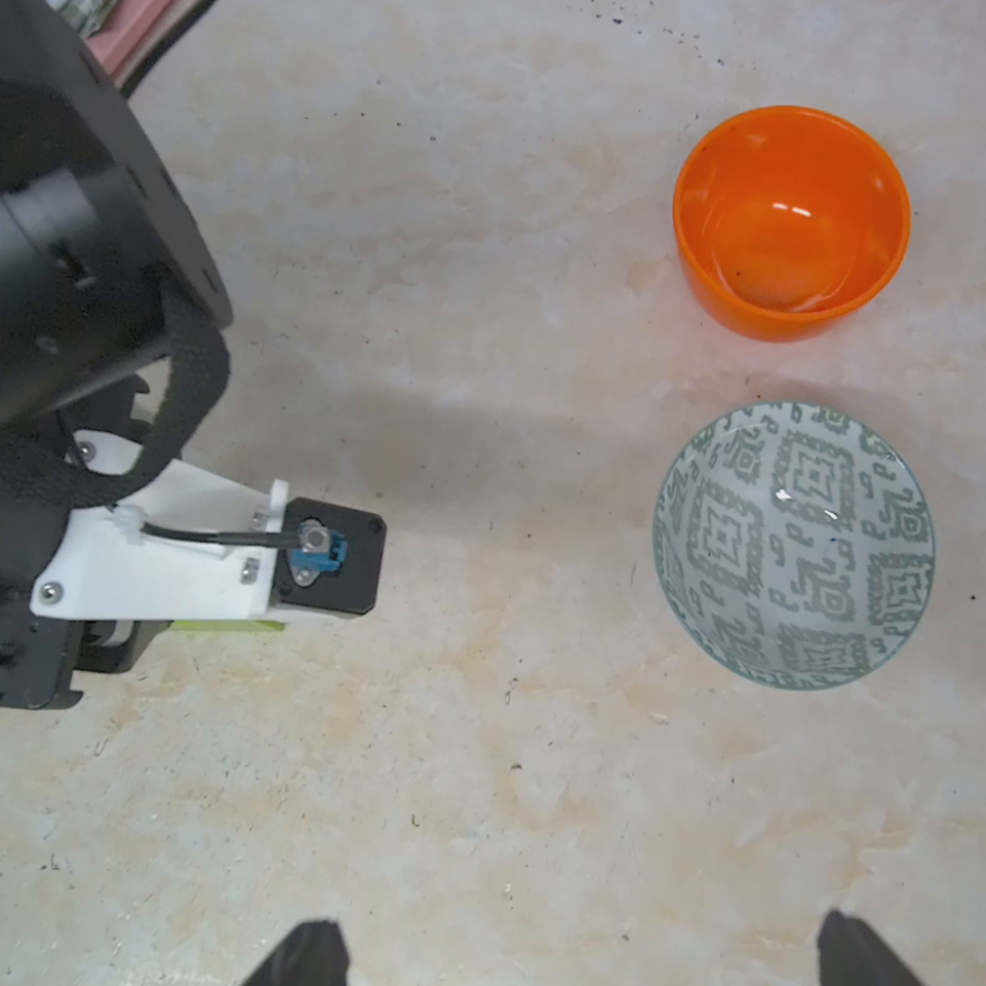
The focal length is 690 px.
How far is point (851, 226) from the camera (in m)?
0.339
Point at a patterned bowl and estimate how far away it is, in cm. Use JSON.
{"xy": [792, 523], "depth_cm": 31.9}
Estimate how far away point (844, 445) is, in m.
0.297
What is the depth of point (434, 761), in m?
0.317
